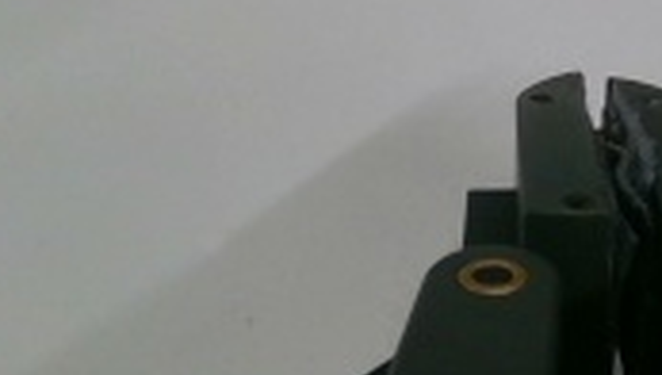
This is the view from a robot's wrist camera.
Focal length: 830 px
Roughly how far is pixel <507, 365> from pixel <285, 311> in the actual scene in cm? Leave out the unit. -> 4.4
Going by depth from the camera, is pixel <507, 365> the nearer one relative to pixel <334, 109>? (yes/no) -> Yes.
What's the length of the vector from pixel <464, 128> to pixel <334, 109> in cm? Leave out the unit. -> 2.1
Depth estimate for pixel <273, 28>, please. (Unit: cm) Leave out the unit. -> 12.1
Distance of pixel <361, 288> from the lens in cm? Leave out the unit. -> 9.6
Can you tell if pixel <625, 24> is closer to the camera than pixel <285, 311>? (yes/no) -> No.
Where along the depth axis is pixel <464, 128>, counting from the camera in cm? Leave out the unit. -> 10.1
